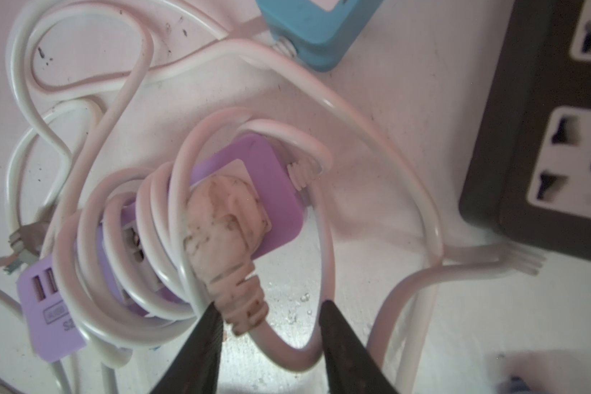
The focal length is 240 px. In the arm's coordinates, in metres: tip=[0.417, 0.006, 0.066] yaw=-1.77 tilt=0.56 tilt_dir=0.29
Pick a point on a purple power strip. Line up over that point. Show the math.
Purple power strip: at (54, 334)
Where the gripper would land: (271, 315)
Gap right in the image ~ -0.122 m
Gap up in the image ~ -0.028 m
Image right, in the arm's axes = (cos(yaw), sin(yaw)) = (cos(-1.77), sin(-1.77)) = (-0.198, -0.980)
Image up, in the arm's axes = (-sin(yaw), cos(yaw)) = (0.980, -0.198)
Move = gap right * image right + gap up * image up = -0.122 * (-0.198, -0.980) + (-0.028) * (0.980, -0.198) = (-0.003, 0.125) m
New position = tip + move = (0.417, 0.006) + (-0.003, 0.125) = (0.414, 0.131) m
Length of the move = sqrt((-0.003)**2 + 0.125**2) = 0.125 m
Lined up already (within 0.02 m)? 0.125 >= 0.02, so no
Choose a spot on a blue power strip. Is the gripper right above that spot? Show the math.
Blue power strip: at (318, 0)
Where the gripper would land: (271, 315)
Gap right in the image ~ 0.016 m
Gap up in the image ~ 0.127 m
Image right, in the arm's axes = (cos(yaw), sin(yaw)) = (cos(-1.77), sin(-1.77)) = (-0.198, -0.980)
Image up, in the arm's axes = (-sin(yaw), cos(yaw)) = (0.980, -0.198)
Move = gap right * image right + gap up * image up = 0.016 * (-0.198, -0.980) + 0.127 * (0.980, -0.198) = (0.121, -0.041) m
New position = tip + move = (0.417, 0.006) + (0.121, -0.041) = (0.538, -0.035) m
Length of the move = sqrt(0.121**2 + (-0.041)**2) = 0.128 m
Lined up (within 0.02 m)? 0.128 >= 0.02, so no
